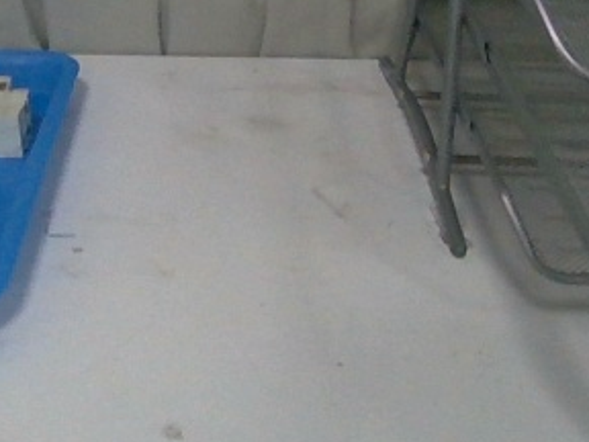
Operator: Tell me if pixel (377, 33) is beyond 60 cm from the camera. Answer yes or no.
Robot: yes
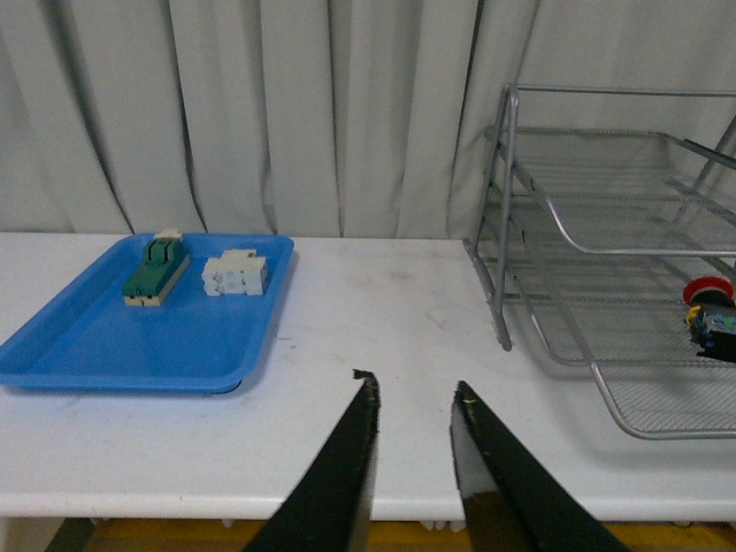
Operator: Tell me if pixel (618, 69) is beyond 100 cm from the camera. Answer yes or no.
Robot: no
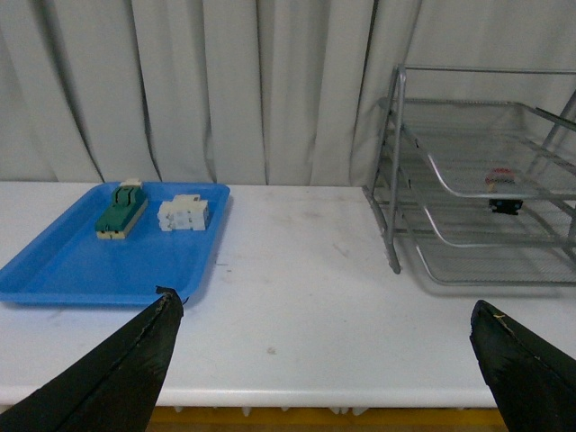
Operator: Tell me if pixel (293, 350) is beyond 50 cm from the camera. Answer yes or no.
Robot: no
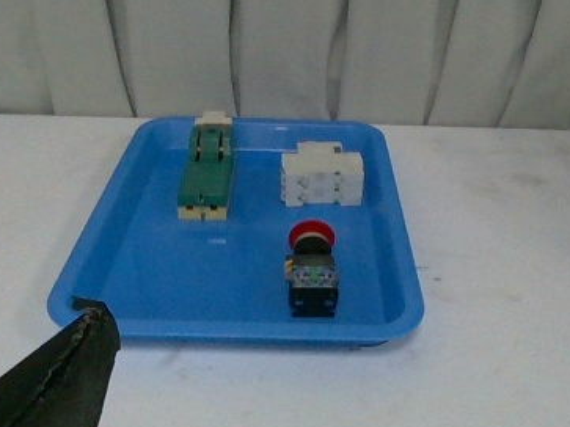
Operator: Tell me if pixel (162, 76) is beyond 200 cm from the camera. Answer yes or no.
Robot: no
